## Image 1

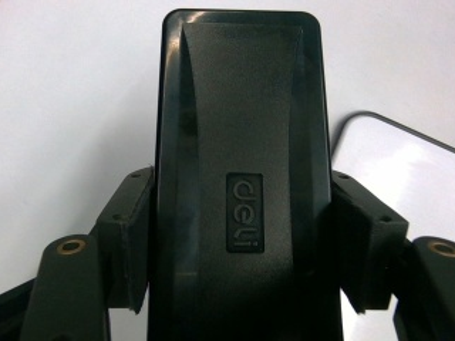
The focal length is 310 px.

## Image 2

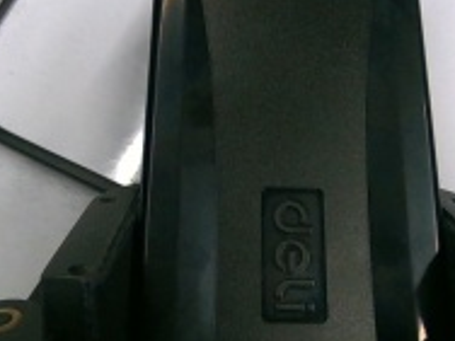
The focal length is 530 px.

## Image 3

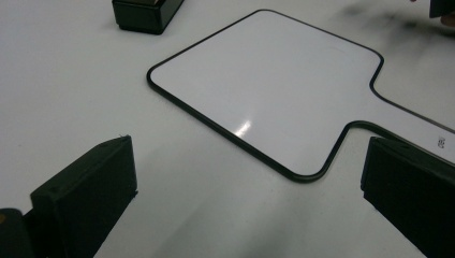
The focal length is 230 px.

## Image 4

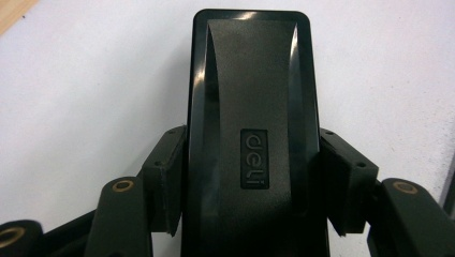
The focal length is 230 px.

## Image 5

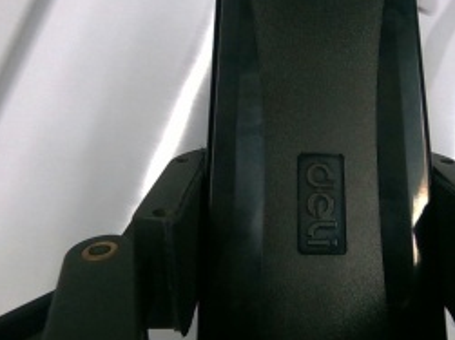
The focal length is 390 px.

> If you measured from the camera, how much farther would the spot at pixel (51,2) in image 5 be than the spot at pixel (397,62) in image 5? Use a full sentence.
The depth gap between the spot at pixel (397,62) in image 5 and the farther spot at pixel (51,2) in image 5 is 61 mm.
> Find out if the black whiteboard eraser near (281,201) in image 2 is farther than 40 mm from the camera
Yes.
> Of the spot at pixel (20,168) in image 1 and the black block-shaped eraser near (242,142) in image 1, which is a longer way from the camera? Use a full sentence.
Comparing the black block-shaped eraser near (242,142) in image 1 and the spot at pixel (20,168) in image 1, the more distant object is the spot at pixel (20,168) in image 1.
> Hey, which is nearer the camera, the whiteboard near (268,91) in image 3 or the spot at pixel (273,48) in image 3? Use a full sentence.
Between the whiteboard near (268,91) in image 3 and the spot at pixel (273,48) in image 3, the one closer to the camera is the whiteboard near (268,91) in image 3.
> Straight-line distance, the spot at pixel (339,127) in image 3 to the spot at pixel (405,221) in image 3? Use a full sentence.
The actual distance between the spot at pixel (339,127) in image 3 and the spot at pixel (405,221) in image 3 is close to 116 mm.
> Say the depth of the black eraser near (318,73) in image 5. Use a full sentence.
The camera is separated from the black eraser near (318,73) in image 5 by 80 mm.
